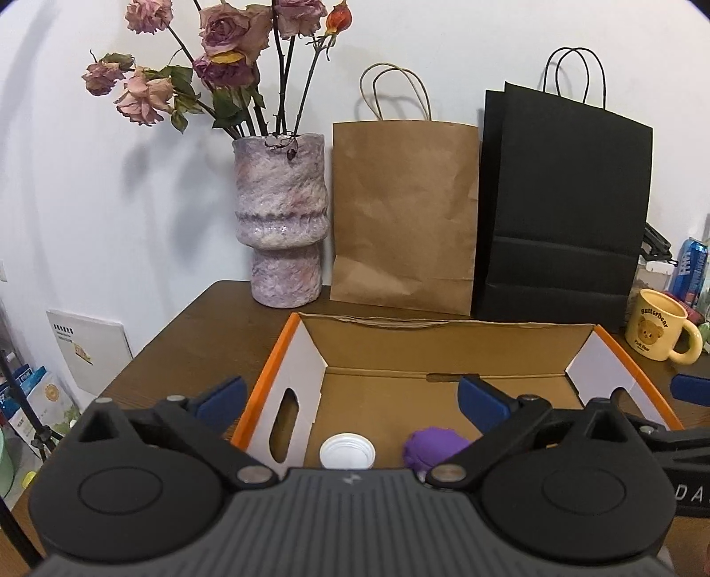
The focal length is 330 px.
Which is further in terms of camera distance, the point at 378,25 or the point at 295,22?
the point at 378,25

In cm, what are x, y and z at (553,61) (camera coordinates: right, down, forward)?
(31.4, -36.8, 34.9)

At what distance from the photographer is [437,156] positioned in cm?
40.0

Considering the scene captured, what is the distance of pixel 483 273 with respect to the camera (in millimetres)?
415

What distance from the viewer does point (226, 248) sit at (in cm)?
56.5

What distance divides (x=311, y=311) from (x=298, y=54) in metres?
0.398

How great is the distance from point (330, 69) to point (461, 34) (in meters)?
0.208

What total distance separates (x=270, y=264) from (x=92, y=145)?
0.543 m

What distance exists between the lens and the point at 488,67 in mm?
377

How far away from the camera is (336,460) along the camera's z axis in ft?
0.724

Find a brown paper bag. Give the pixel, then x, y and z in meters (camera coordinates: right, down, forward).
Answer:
(404, 213), at (0.069, -0.111, 0.433)

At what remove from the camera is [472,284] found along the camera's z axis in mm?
447

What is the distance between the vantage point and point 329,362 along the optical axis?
0.335 m

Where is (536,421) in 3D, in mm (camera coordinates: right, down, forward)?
(51, 35, 77)

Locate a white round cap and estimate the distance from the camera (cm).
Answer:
(347, 451), 22.8 cm

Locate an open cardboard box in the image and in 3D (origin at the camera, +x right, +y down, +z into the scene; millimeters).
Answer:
(444,331), at (88, 34, 310)

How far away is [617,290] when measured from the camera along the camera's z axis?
0.377 meters

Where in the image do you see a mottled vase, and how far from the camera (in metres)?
[282,222], 0.403 metres

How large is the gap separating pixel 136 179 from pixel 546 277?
0.735 metres

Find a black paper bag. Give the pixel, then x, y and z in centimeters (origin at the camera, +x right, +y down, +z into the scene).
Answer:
(564, 204), at (27.1, -11.7, 35.2)

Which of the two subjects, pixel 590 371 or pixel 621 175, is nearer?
pixel 590 371
